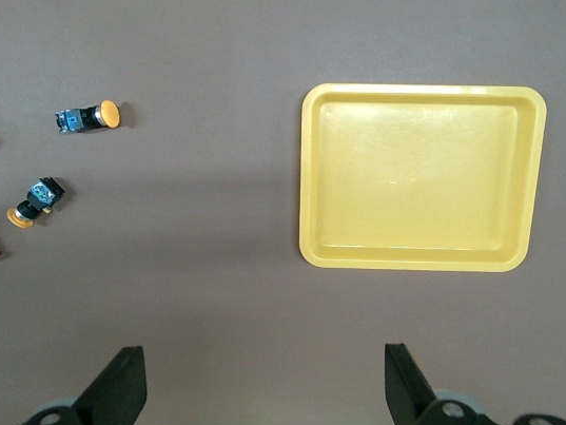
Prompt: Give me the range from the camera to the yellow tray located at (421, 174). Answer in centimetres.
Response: 60.0 cm

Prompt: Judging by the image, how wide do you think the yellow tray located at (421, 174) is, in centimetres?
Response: 33.7 cm

